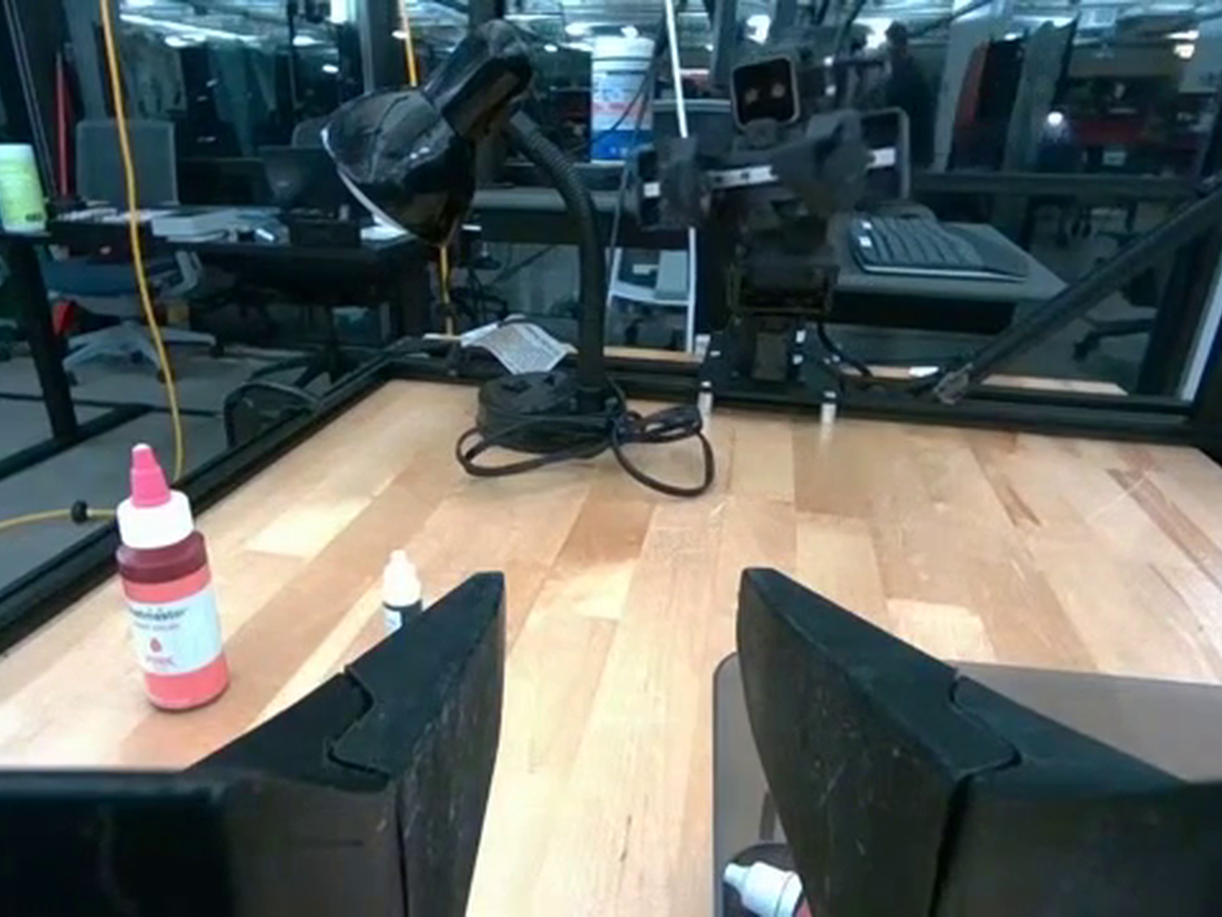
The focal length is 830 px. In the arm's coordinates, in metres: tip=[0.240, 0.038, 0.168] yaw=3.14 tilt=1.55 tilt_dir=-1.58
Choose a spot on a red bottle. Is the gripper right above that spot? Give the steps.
Red bottle: at (166, 592)
Where the gripper would land: below the picture
Gap right in the picture ≈ -0.168 m
Gap up in the picture ≈ 0.206 m
Picture right, in the arm's axes = (cos(yaw), sin(yaw)) = (cos(3.14), sin(3.14)) = (-1.000, 0.002)
Picture up, in the arm's axes = (-sin(yaw), cos(yaw)) = (-0.002, -1.000)
Move = gap right · picture right + gap up · picture up = -0.168 · (-1.000, 0.002) + 0.206 · (-0.002, -1.000) = (0.168, -0.206) m
Target = tip + move = (0.240, 0.038) + (0.168, -0.206) = (0.408, -0.168) m
Distance to move = √(0.168² + (-0.206)²) = 0.266 m
Lined up (within 0.02 m)? 0.266 ≥ 0.02, so no
